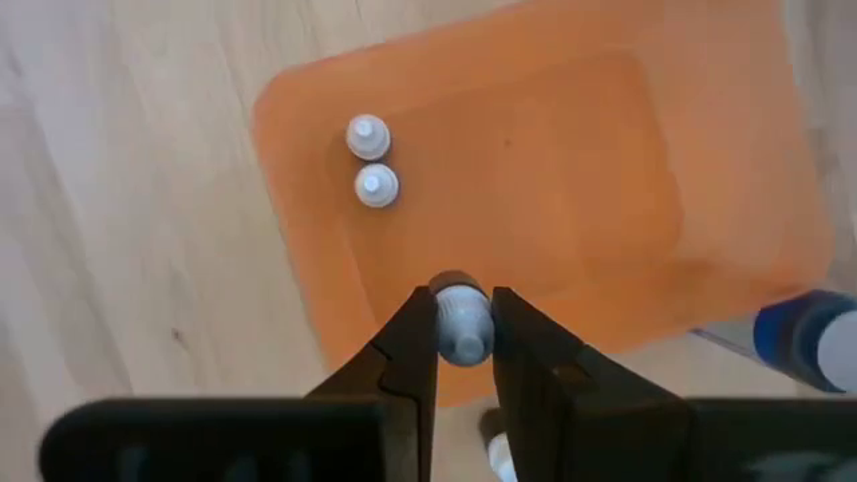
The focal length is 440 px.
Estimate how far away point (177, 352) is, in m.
0.212
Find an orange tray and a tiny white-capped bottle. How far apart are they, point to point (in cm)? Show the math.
Orange tray: pixel (599, 159), depth: about 21.5 cm
Tiny white-capped bottle: pixel (367, 134), depth: about 17.3 cm
Difference in the image plane: about 10.9 cm
Depth difference = 21.5 - 17.3 = 4.2 cm
Distance = sqrt(difference in the image plane^2 + depth difference^2) = sqrt(10.9^2 + 4.2^2) = 11.7 cm
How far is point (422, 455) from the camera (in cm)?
7.4
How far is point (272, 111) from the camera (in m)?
0.206
